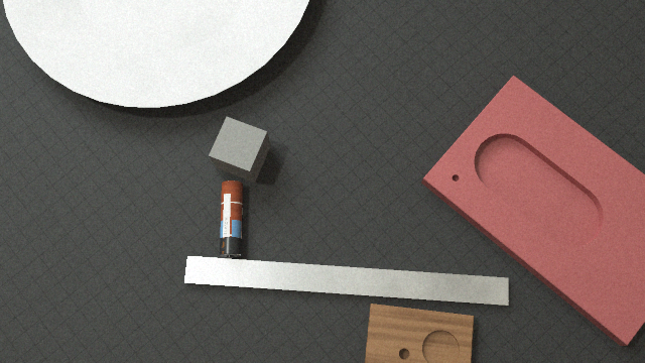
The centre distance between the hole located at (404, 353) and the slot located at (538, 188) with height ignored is 141 mm.
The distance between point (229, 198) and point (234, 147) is 34 mm.
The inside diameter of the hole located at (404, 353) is 7 mm.
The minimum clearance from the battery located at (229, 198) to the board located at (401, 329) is 91 mm.
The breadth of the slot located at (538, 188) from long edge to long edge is 43 mm.
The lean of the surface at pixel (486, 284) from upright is 90°.
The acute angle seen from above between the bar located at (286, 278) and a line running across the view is 4°.
